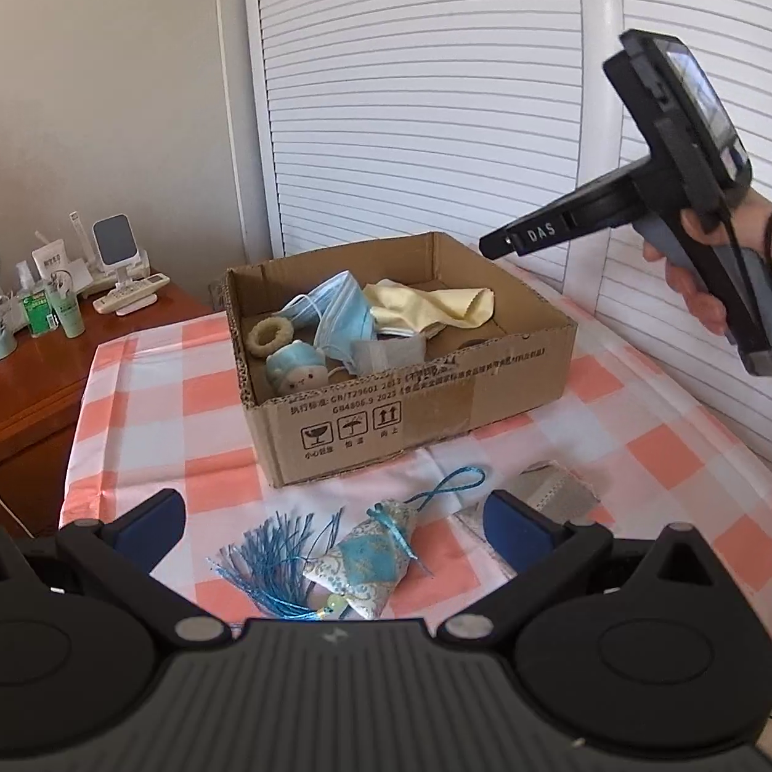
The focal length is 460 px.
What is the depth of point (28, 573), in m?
0.065
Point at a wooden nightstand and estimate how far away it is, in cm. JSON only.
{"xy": [16, 408], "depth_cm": 50.5}
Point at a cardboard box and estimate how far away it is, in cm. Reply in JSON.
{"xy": [498, 369], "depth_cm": 30.9}
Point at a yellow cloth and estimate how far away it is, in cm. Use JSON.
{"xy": [399, 308], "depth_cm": 41.6}
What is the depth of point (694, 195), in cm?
13.4
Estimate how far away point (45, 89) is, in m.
0.616
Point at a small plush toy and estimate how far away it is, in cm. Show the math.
Location: (296, 367)
Opposite edges: (266, 373), (324, 359)
Span in pixels = √((324 − 266)² + (373 − 359)²) = 60 px
Real span ≈ 4.4 cm
Distance from the camera = focal length × real span / span in pixels = 460 × 4.4 / 60 = 33.7 cm
